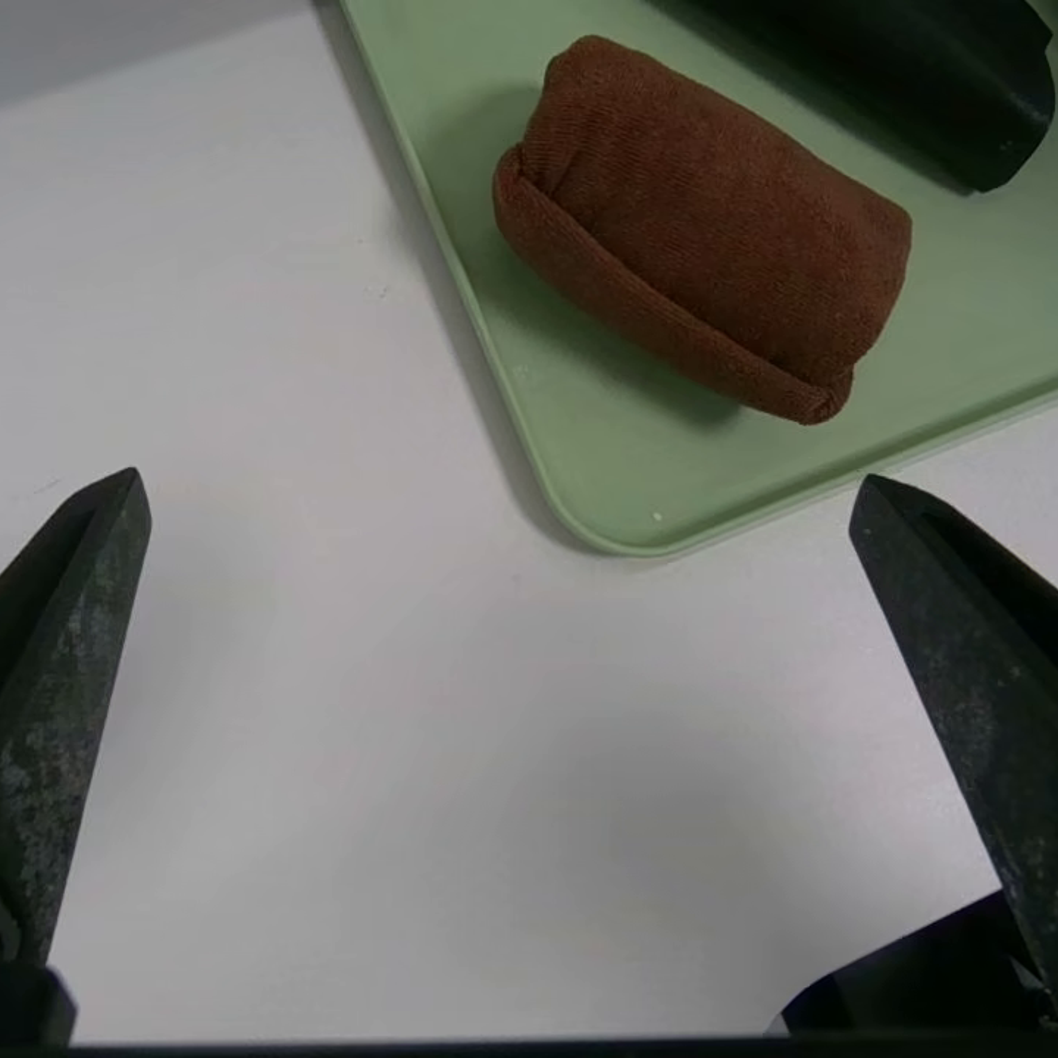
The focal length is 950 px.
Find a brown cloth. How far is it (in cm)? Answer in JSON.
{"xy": [710, 240], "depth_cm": 26.3}
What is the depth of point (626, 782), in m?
0.30
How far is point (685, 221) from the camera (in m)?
0.26
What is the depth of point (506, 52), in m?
0.33
